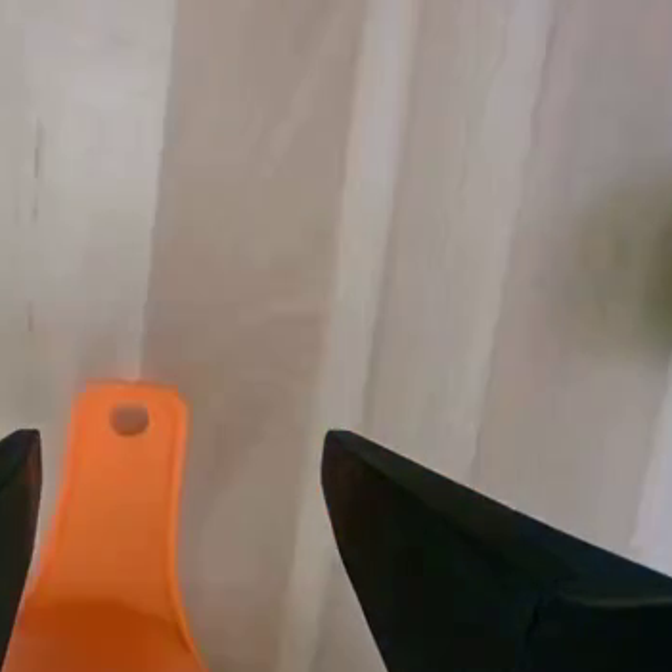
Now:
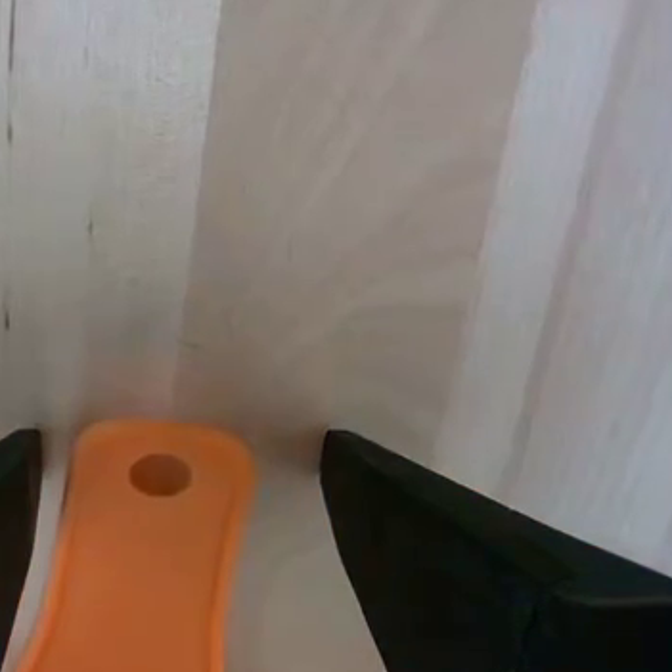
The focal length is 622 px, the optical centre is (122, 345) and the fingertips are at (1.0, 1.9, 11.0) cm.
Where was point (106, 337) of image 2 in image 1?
[95, 334]
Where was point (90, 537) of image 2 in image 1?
[83, 468]
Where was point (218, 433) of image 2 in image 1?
[168, 390]
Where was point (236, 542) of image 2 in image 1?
[180, 472]
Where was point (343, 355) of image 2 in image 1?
[247, 344]
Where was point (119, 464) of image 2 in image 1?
[102, 411]
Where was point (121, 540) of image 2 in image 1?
[105, 466]
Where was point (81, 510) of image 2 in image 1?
[77, 447]
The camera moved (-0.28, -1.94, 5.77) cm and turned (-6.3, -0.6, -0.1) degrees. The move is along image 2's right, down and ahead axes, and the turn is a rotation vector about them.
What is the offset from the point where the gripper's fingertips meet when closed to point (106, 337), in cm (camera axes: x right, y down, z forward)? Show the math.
Match in image 1: (95, 334)
Lens distortion: small
Without the rotation = (95, 334) rotated by (6.3, 0.6, 0.1) degrees = (101, 265)
Shift in y = 265 - 337 = -72 px
Pixels from centre = 265 - 345 = -80 px
Depth = (focal length * move down - pixels from centre * move ahead) / shift = (622 * (-1.94) - (-80) * 5.77) / (-72) = (-1206.68 - (-461.6)) / (-72) = -745.08 / (-72) = 10.3 cm
Right of the camera = (x - centre x) * depth / focal length = (106 - 122) * 10.3 / 622 = -0.3 cm
Down from the camera = (y - centre y) * depth / focal length = (337 - 345) * 10.3 / 622 = -0.1 cm
From the fingertips = (right, down, depth) - fingertips = (-0.3, -0.1, 10.3) - (1.0, 1.9, 11.0) = (-1.3, -2.0, -0.7) cm
Between the fingers? no
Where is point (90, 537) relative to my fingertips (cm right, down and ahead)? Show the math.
Match in image 1: (83, 468)
Lens distortion: small
Without the rotation = (83, 468) rotated by (6.3, 0.6, 0.1) degrees = (90, 398)
Shift in y = 398 - 537 = -139 px
Pixels from centre = 398 - 345 = 53 px
Depth = (focal length * move down - pixels from centre * move ahead) / shift = (622 * (-1.94) - 53 * 5.77) / (-139) = (-1206.68 - 305.81) / (-139) = -1512.49 / (-139) = 10.9 cm
Right of the camera = (x - centre x) * depth / focal length = (90 - 122) * 10.9 / 622 = -0.6 cm
Down from the camera = (y - centre y) * depth / focal length = (537 - 345) * 10.9 / 622 = 3.4 cm
From the fingertips = (right, down, depth) - fingertips = (-0.6, 3.4, 10.9) - (1.0, 1.9, 11.0) = (-1.6, 1.5, -0.1) cm
Between the fingers? maybe
